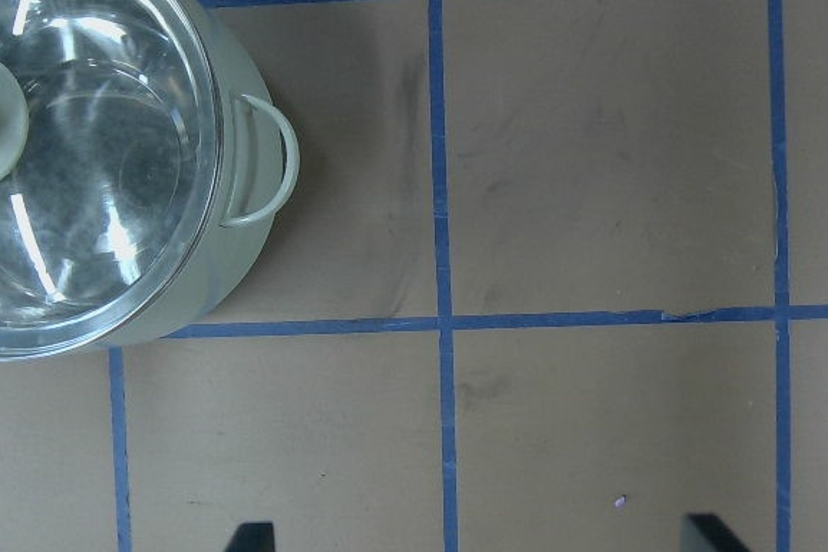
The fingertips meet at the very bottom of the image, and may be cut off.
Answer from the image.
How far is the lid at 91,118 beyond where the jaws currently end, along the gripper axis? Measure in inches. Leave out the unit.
10
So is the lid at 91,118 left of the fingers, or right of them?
left
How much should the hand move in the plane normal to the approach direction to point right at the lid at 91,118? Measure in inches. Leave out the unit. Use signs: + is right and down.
-9, -5
